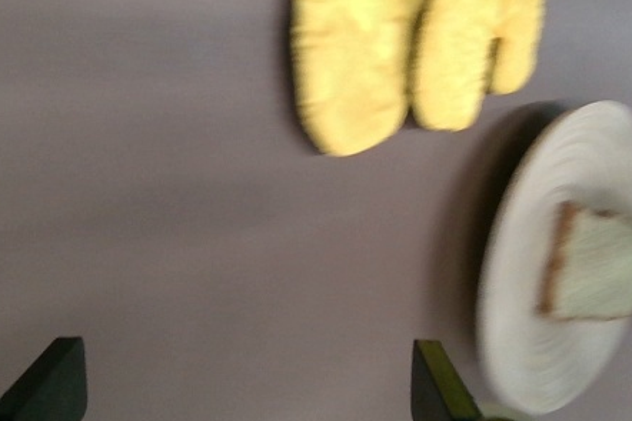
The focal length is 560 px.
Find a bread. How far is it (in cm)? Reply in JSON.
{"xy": [601, 260], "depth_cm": 58.6}
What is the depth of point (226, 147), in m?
0.32
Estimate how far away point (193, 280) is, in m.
0.32
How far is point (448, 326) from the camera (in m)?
0.48
